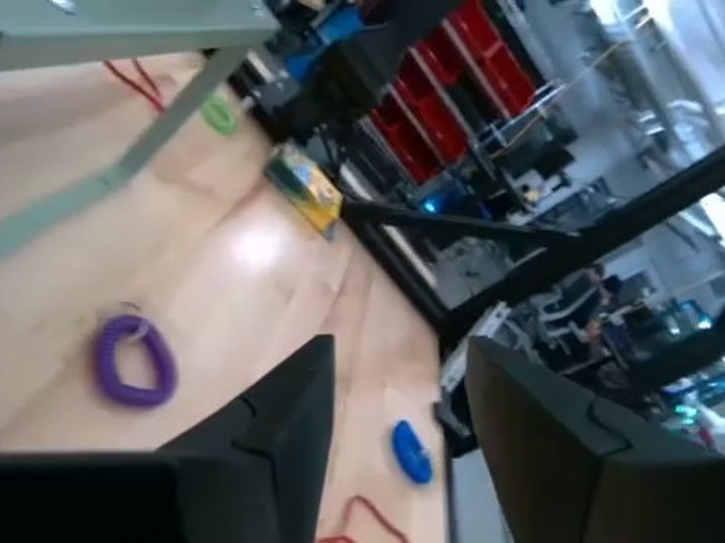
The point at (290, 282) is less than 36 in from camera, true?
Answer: yes
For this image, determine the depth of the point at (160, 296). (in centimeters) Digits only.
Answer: 31.0
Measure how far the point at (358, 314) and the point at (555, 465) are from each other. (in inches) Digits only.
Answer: 18.6
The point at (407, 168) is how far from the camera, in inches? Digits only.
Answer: 160.1
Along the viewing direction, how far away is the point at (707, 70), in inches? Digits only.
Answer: 144.7
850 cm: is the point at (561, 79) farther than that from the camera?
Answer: no
